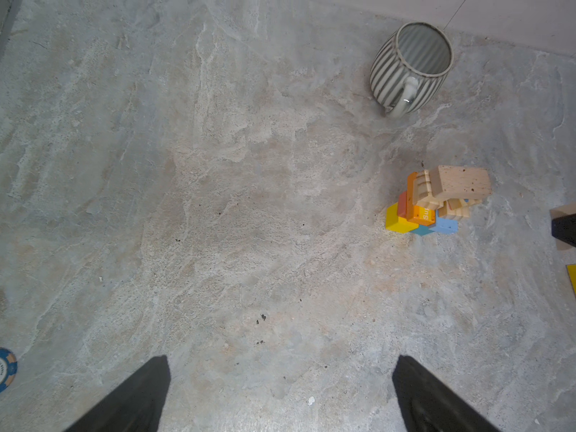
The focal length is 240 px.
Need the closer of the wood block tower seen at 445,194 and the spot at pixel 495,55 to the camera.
Of the wood block tower seen at 445,194 and the spot at pixel 495,55, the one in front from the camera's view is the wood block tower seen at 445,194.
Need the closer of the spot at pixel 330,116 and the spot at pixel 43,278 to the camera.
Of the spot at pixel 330,116 and the spot at pixel 43,278, the one in front from the camera's view is the spot at pixel 43,278.
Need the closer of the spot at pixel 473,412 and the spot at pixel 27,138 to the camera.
Of the spot at pixel 473,412 and the spot at pixel 27,138, the one in front from the camera's view is the spot at pixel 473,412.
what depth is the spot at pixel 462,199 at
From where the picture was taken, the spot at pixel 462,199 is about 10.8 in away.
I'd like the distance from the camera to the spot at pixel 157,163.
The camera's distance to the spot at pixel 157,163 comes out to 12.3 in.
